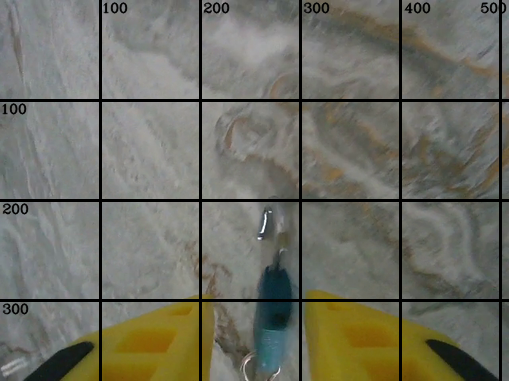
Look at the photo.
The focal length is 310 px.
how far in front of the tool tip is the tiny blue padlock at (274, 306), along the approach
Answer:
0.9 cm
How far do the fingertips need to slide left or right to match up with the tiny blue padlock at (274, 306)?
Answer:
right by 0.6 cm
